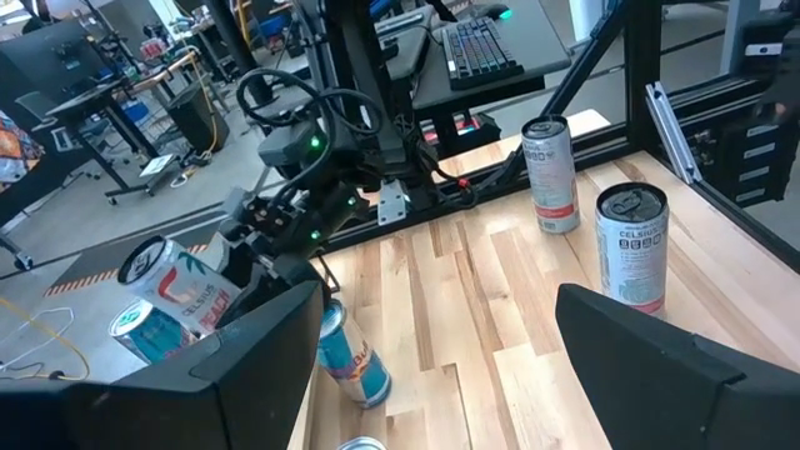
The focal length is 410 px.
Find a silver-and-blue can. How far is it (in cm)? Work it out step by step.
Pixel: (348, 358)
Edge pixels: (327, 371), (367, 344)
Size in pixels = √((367 - 327)² + (371 - 344)²) = 48 px
Physical size ≈ 4.8 cm
Depth = focal length · physical size / size in pixels = 410 · 4.8 / 48 = 41.0 cm
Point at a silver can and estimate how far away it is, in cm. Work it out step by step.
Pixel: (165, 275)
Edge pixels: (132, 252), (223, 313)
Size in pixels = √((223 - 132)² + (313 - 252)²) = 110 px
Physical size ≈ 9.8 cm
Depth = focal length · physical size / size in pixels = 410 · 9.8 / 110 = 36.5 cm
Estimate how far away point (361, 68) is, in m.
0.523
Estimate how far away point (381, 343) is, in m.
0.523
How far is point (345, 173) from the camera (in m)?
0.475
